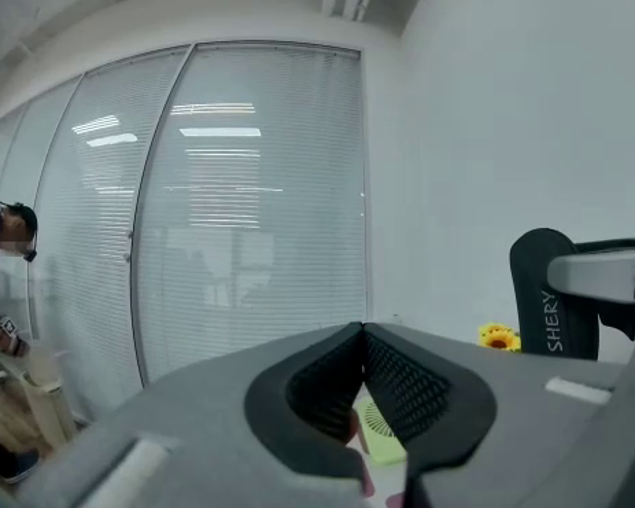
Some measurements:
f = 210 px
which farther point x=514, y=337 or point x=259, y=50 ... point x=259, y=50
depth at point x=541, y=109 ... 0.232m
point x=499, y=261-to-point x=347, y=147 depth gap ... 0.420m
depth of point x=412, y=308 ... 0.833m
